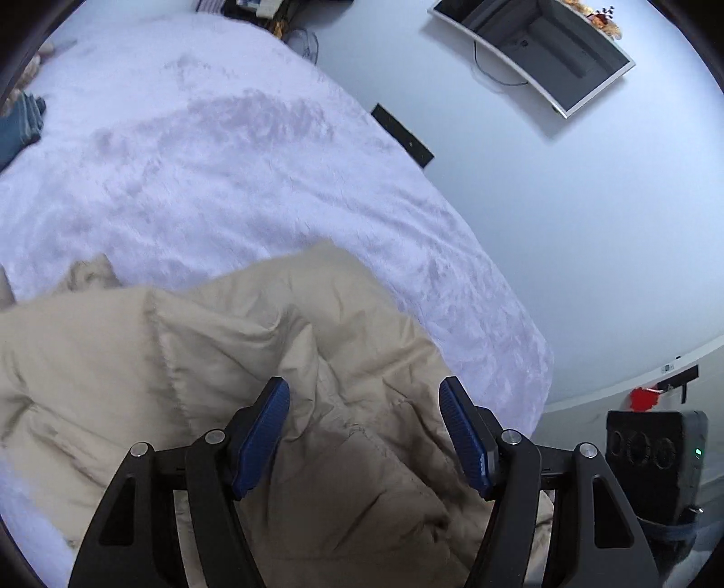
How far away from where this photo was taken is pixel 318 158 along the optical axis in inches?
15.22

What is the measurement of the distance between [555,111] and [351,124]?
36.50 inches

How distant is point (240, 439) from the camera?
0.236 ft

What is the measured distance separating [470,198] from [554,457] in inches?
49.69

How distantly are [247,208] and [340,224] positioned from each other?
4.85 inches

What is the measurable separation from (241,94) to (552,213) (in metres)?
1.162

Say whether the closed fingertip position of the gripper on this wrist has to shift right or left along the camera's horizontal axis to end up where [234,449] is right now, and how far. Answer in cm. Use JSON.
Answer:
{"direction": "left", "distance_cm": 3.8}

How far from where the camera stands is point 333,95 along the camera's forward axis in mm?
472

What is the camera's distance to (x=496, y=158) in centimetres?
96.4

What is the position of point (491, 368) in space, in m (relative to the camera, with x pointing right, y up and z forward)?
(0.187, -0.089, 0.373)

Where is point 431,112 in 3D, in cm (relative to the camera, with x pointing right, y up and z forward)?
(30.5, 88.0, 100.4)

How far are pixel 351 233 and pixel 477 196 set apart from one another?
99.7cm

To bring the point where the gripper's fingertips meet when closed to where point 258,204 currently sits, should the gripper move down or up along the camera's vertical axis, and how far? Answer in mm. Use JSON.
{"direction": "up", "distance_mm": 154}

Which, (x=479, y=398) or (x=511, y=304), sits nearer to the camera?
(x=479, y=398)

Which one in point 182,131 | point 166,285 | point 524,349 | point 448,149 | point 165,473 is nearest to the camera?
point 165,473

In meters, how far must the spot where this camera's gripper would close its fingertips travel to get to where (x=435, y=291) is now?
0.273

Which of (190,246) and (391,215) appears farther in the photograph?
(391,215)

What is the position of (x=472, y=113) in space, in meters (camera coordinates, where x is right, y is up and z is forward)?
(0.465, 0.836, 0.913)

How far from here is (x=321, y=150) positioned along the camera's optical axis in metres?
0.396

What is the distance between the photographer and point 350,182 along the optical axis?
0.394 meters

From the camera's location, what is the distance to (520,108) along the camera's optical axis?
79.1 cm

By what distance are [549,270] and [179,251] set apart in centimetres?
129.9

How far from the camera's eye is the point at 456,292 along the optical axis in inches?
15.59

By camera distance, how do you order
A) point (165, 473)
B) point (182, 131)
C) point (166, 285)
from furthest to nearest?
point (182, 131) > point (166, 285) > point (165, 473)

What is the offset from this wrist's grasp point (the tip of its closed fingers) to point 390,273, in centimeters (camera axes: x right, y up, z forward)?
(3.4, 7.9, 22.4)

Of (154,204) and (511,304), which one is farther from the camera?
(511,304)

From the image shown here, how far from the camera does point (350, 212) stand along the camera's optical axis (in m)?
0.369
